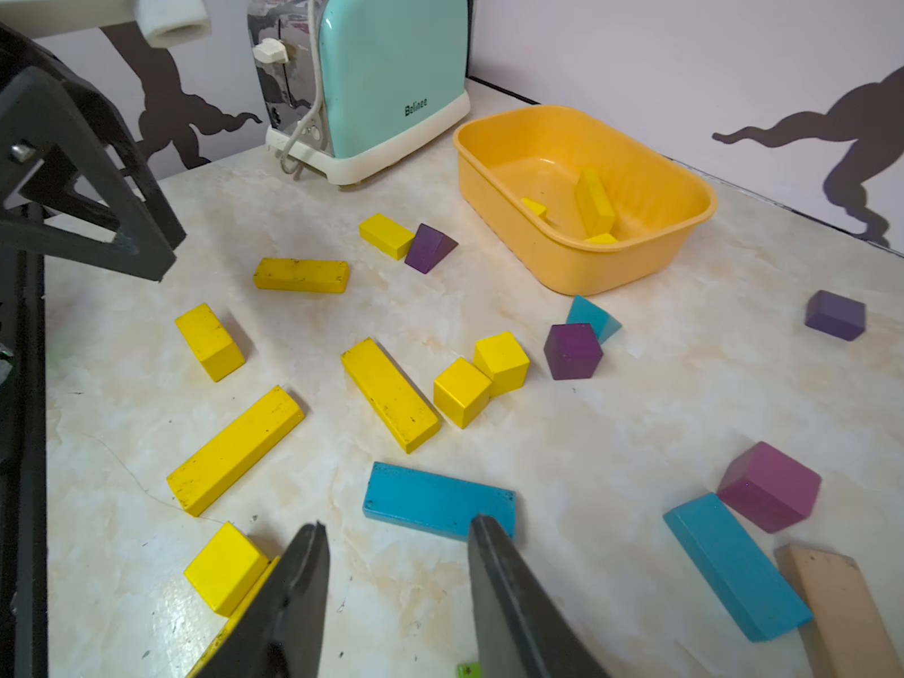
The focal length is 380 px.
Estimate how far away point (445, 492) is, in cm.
23.4
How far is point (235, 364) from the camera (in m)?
0.319
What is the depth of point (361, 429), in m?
0.281
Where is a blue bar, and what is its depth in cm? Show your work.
Location: (438, 498)
Edges: (367, 489), (515, 522)
Span in pixels = √((515 − 367)² + (522 − 489)²) = 152 px
Actual span ≈ 9.0 cm
Depth = focal length × actual span / span in pixels = 380 × 9.0 / 152 = 22.5 cm
